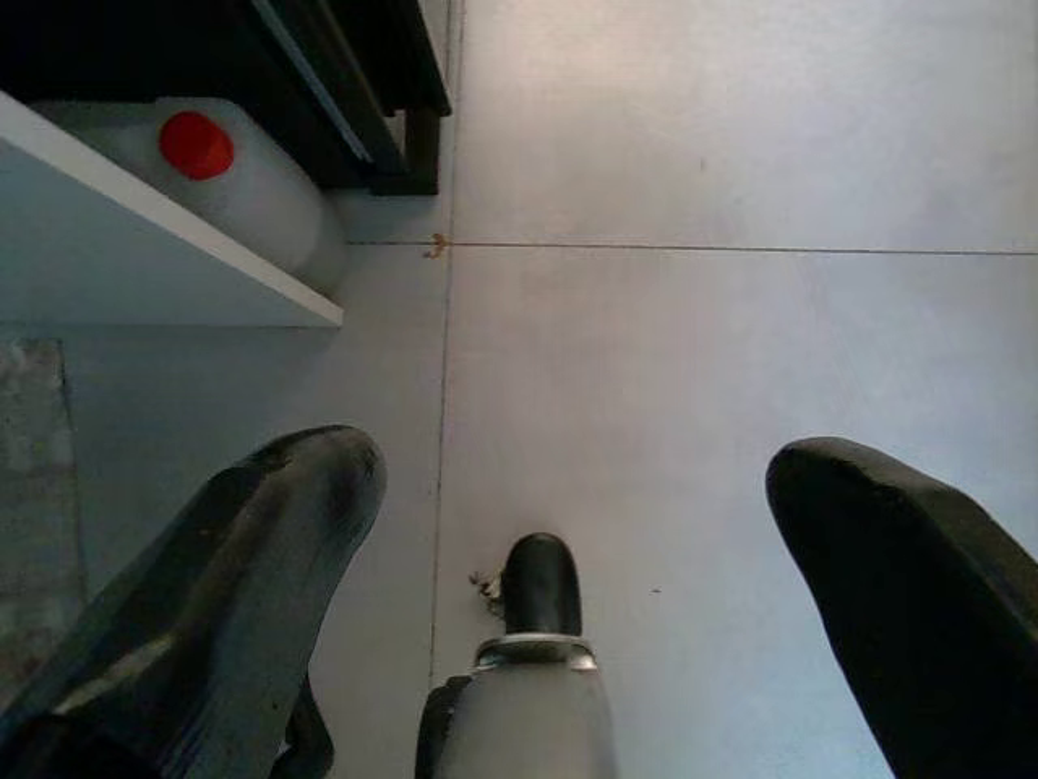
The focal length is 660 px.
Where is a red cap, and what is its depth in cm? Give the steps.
Pixel: (203, 153)
Opposite edges: (175, 168), (217, 125)
Size in the image = sqrt((217 - 175)**2 + (168 - 125)**2) = 60 px
Physical size ~ 4.1 cm
Distance = focal length * physical size / size in the image = 660 * 4.1 / 60 = 45.1 cm
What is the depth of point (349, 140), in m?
0.560
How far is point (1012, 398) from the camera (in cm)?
63.6
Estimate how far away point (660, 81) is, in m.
0.672
